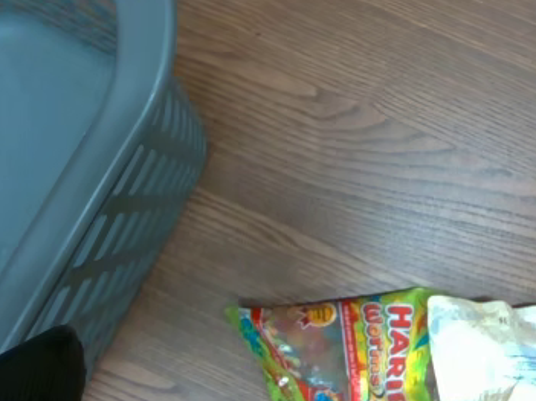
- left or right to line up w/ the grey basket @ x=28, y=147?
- left
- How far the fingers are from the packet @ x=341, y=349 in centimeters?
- 30.9 centimetres
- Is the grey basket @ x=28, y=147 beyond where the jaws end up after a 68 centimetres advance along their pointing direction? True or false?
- false
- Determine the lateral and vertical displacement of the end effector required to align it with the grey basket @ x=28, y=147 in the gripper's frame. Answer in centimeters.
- 27.5 centimetres to the left, 9.0 centimetres down
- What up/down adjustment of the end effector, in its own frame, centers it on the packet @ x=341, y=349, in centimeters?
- 21.7 centimetres down
